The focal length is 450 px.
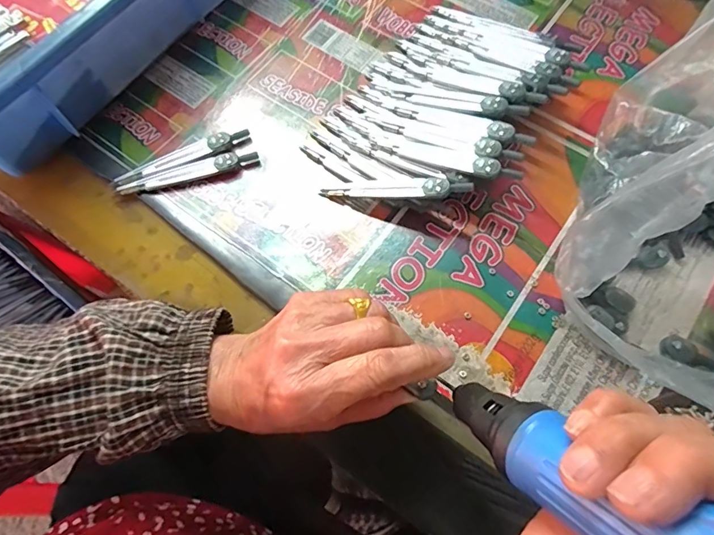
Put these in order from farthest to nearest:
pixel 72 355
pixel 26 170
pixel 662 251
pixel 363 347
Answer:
pixel 26 170 → pixel 662 251 → pixel 72 355 → pixel 363 347

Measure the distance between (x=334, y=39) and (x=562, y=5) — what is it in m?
0.211

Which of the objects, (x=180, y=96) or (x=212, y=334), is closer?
(x=212, y=334)

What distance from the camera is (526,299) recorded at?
12.26 inches

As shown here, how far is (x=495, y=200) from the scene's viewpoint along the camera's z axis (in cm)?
34.0

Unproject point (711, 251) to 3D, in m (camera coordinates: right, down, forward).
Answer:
(0.250, -0.011, 0.320)

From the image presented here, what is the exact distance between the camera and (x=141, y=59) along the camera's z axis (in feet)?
1.240

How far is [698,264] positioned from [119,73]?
465 millimetres

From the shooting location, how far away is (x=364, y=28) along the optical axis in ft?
1.339

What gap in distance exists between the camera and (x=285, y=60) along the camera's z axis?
0.397 metres

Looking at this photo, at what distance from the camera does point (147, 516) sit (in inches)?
14.66

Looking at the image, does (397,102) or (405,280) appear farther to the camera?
(397,102)

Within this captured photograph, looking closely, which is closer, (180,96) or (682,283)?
(682,283)

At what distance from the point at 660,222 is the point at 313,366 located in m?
0.231

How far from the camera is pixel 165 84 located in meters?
0.389

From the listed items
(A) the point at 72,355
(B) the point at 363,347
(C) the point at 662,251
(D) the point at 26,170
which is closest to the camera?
(B) the point at 363,347

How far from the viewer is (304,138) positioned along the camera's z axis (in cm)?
36.6

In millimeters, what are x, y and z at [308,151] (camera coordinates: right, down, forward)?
(-39, -92, 359)

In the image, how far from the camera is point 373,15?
41.5cm

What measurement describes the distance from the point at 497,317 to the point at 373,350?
126 millimetres

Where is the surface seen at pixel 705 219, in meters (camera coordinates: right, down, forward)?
(0.243, -0.033, 0.316)

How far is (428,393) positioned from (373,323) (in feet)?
0.187

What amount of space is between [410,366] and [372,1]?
0.360 m
